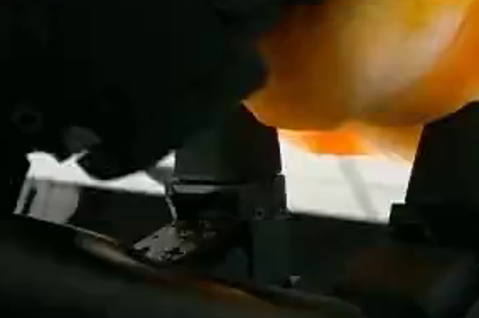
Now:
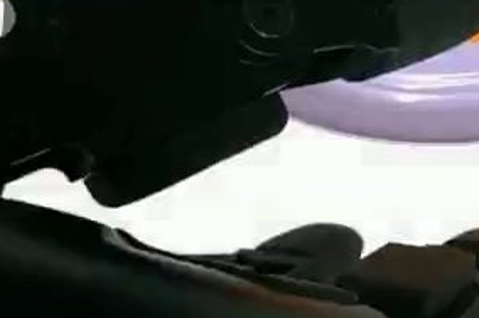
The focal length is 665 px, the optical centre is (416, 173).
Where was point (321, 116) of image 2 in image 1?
out of view
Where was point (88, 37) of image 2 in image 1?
on the gripper
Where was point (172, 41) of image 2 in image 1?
on the gripper
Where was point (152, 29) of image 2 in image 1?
on the gripper
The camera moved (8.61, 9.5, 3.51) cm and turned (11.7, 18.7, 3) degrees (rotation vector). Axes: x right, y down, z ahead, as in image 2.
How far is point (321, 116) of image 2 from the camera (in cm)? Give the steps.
Same point in image 1: out of view, so can't triangulate
Estimated depth ≈ 27.1 cm
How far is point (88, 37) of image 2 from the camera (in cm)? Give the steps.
Same point in image 1: it moves with the camera, so can't triangulate
Estimated depth ≈ 7.0 cm
